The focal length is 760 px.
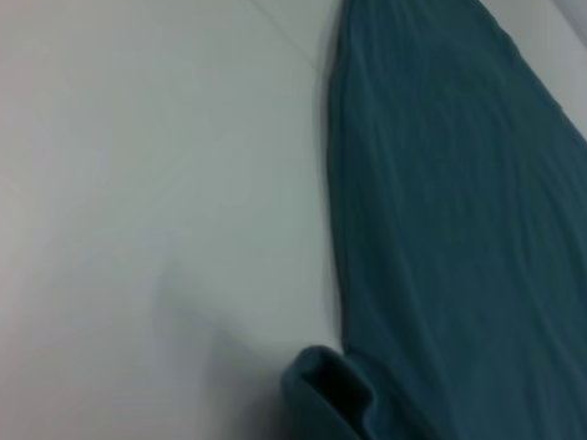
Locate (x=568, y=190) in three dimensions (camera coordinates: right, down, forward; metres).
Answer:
(0.201, -0.022, 0.569)

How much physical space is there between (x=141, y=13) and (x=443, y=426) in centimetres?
17.2

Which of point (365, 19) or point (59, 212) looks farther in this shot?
point (365, 19)

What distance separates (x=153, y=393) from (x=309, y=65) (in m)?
0.19

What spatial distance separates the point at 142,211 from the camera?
21.2cm

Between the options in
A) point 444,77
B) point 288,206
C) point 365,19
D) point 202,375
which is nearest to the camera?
point 202,375

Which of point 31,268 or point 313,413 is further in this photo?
point 313,413

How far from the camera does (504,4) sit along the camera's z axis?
0.69m

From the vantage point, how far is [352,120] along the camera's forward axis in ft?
1.09

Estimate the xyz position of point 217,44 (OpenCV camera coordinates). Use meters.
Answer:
(-0.029, -0.066, 0.284)

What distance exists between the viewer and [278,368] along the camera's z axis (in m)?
0.23

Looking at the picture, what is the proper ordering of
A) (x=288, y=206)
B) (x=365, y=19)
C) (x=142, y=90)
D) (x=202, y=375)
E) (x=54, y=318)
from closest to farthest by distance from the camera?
(x=54, y=318) < (x=202, y=375) < (x=142, y=90) < (x=288, y=206) < (x=365, y=19)

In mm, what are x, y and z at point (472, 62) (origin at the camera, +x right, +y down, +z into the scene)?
(121, -106, 520)

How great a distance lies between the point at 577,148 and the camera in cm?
64.3

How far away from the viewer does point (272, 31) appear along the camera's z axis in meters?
0.32

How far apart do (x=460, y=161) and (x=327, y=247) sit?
0.17 meters

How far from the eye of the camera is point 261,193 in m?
0.26

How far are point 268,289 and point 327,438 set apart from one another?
0.183ft

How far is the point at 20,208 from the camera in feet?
0.59

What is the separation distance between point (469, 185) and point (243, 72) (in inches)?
7.02

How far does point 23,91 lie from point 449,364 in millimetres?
186

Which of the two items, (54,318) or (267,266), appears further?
(267,266)

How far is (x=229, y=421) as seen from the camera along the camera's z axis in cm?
20.2
